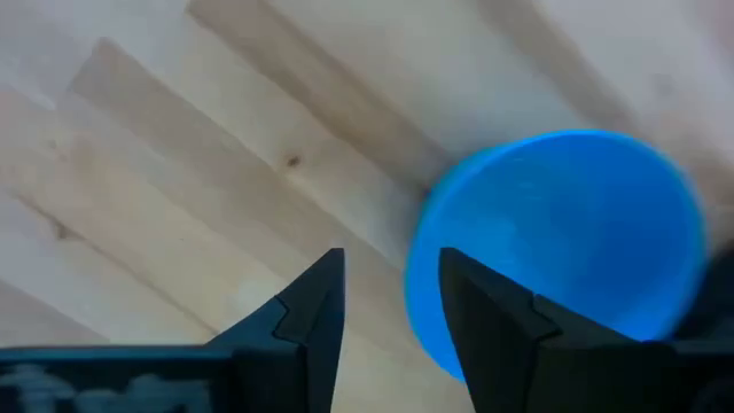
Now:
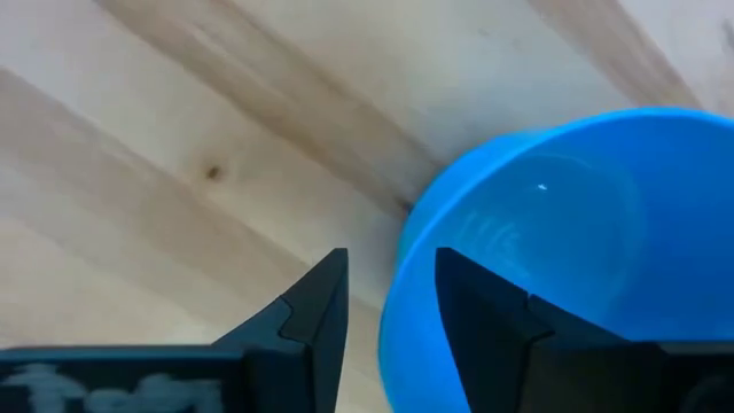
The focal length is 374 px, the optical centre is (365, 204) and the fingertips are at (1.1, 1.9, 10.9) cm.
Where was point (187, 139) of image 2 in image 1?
[277, 137]
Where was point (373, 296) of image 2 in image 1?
[396, 260]
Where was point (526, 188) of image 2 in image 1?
[512, 184]
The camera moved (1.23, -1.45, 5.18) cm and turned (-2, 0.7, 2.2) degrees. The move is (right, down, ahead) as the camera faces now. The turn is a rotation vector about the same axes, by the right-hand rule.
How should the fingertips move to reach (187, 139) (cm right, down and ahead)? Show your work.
Match in image 1: (277, 137)
Lens distortion: small
Corrected for the turn = (277, 137) rotated by (2, -0.7, -2.2) degrees = (269, 127)
Parallax in x = 269 - 187 = 82 px
Pixels from centre = 269 - 365 = -96 px
Depth = (focal length × move right - pixels from centre × move ahead) / parallax = (374 × 1.23 - (-96) × 5.18) / 82 = (460.02 - (-497.28)) / 82 = 957.3 / 82 = 11.7 cm
Right of the camera = (x - centre x) × depth / focal length = (187 - 365) × 11.7 / 374 = -5.6 cm
Down from the camera = (y - centre y) × depth / focal length = (139 - 204) × 11.7 / 374 = -2.0 cm
From the fingertips = (right, down, depth) - fingertips = (-5.6, -2.0, 11.7) - (1.1, 1.9, 10.9) = (-6.7, -3.9, 0.8) cm
If I closed now, would that point be between the fingertips? no
